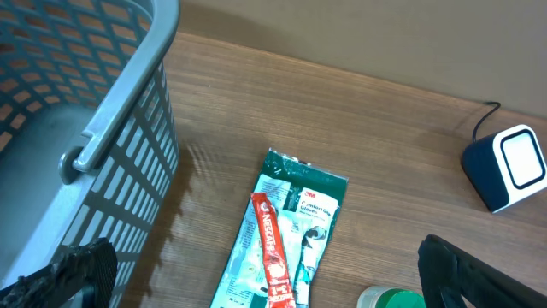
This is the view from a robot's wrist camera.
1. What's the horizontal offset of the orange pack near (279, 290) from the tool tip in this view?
Right 0.7cm
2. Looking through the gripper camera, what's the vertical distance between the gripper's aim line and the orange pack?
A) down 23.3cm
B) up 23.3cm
A
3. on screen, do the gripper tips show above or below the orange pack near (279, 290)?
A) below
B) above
B
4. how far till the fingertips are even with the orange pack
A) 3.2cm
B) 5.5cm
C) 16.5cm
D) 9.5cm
C
